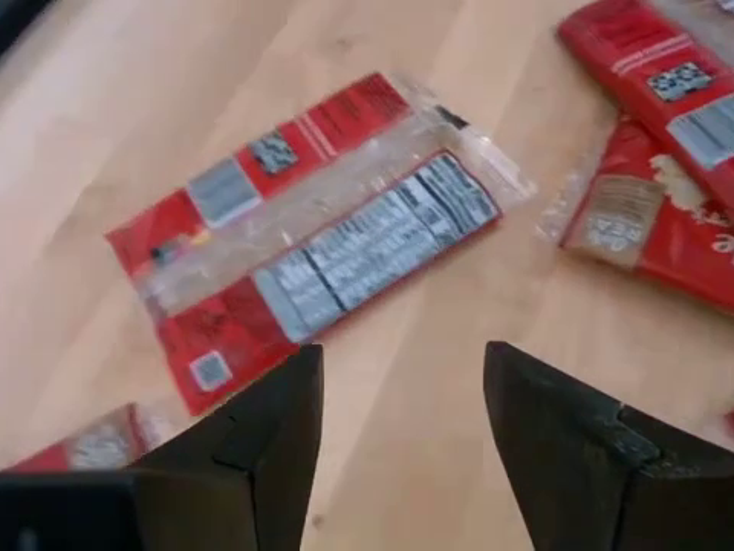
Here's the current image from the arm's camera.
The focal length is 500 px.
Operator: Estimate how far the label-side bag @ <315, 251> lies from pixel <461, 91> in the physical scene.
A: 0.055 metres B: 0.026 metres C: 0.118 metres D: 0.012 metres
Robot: C: 0.118 metres
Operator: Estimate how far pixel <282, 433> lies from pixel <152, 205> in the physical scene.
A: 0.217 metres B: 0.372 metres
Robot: A: 0.217 metres
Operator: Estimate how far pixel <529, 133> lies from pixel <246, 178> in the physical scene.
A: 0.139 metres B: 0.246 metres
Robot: A: 0.139 metres
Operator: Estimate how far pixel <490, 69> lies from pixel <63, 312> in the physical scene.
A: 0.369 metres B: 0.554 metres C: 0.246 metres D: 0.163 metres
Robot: C: 0.246 metres
